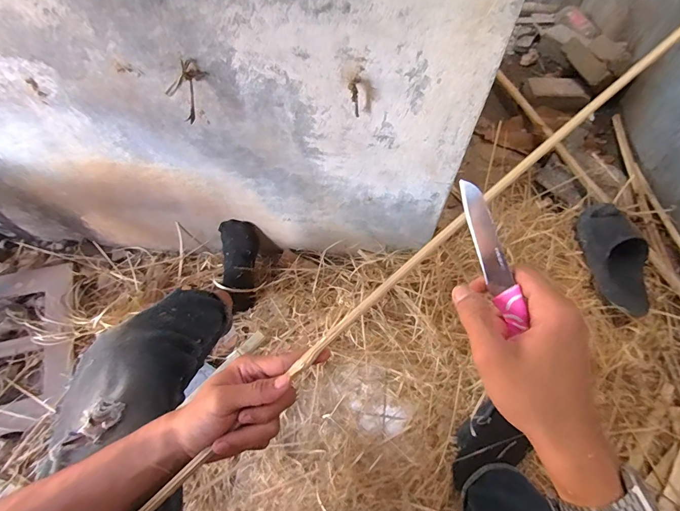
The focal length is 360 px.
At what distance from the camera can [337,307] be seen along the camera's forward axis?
859 mm

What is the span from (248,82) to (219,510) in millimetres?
779

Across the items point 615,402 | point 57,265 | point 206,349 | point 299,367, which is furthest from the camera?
point 57,265

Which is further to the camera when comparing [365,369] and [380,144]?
[365,369]

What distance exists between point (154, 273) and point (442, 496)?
84.1 centimetres

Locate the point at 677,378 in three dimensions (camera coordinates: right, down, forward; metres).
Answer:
(0.704, 0.258, 0.754)

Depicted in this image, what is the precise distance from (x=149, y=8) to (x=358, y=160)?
361 mm

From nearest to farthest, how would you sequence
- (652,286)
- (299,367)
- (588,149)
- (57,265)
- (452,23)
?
(299,367), (452,23), (652,286), (57,265), (588,149)

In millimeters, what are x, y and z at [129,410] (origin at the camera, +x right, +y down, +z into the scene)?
(-233, 172, 395)

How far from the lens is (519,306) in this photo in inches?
11.15

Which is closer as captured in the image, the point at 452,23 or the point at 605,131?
the point at 452,23

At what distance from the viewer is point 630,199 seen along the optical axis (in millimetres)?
1000

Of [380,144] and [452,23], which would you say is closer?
[452,23]

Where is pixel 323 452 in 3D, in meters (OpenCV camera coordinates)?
(-0.035, 0.401, 0.728)

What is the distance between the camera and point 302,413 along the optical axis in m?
0.788

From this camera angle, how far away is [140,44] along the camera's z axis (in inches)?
19.30

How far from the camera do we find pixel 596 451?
0.223m

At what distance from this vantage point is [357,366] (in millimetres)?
823

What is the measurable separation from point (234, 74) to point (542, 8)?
1.648m

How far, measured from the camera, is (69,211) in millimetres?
927

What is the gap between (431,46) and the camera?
45.6 cm

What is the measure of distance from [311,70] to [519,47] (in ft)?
4.529

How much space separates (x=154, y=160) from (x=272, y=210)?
0.822ft
